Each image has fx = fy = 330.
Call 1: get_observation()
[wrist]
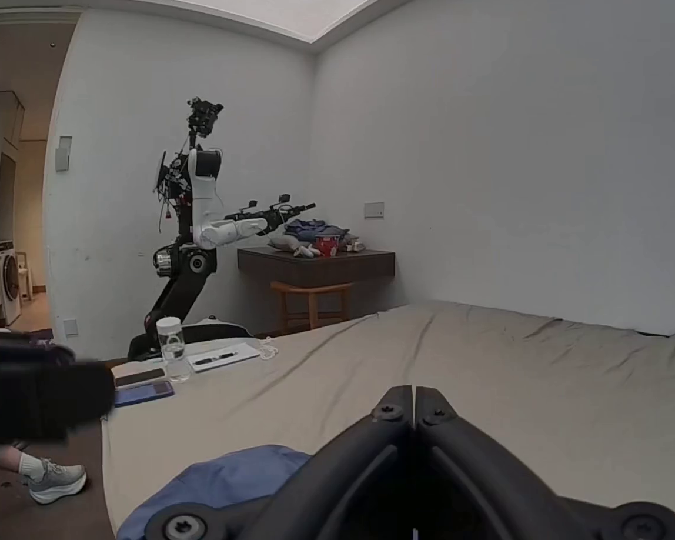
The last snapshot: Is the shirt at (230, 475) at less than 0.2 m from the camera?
no

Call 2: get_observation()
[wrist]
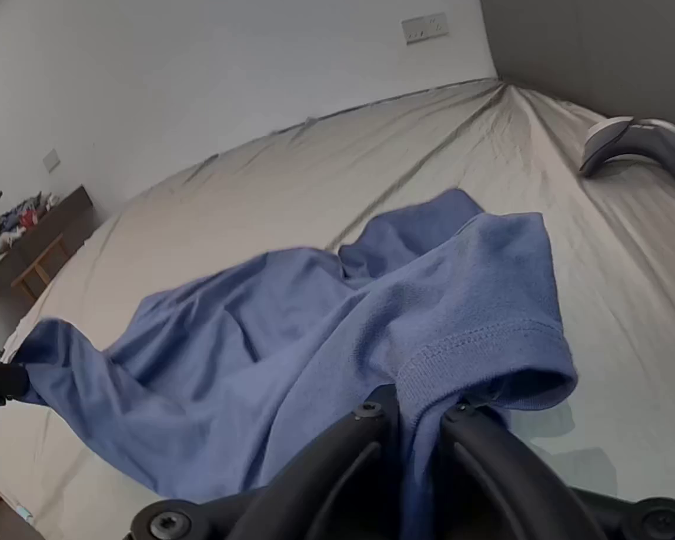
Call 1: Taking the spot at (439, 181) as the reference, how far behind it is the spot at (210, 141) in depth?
The depth gap between the spot at (439, 181) and the farther spot at (210, 141) is 0.51 m.

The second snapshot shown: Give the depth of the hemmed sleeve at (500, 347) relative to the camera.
From the lens, the hemmed sleeve at (500, 347) is about 0.09 m away.

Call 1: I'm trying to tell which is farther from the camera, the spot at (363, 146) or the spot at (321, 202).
Between the spot at (363, 146) and the spot at (321, 202), the one lying at greater depth is the spot at (321, 202).

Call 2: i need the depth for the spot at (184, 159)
Seen from the camera, the spot at (184, 159) lies at a depth of 1.51 m.

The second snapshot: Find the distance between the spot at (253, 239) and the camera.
As far as I can tell, the spot at (253, 239) is 0.60 m from the camera.

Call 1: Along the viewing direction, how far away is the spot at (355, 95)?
The spot at (355, 95) lies at roughly 2.07 m from the camera.

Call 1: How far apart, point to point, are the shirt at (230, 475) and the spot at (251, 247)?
The spot at (251, 247) lies at a distance from the shirt at (230, 475) of about 1.97 m.

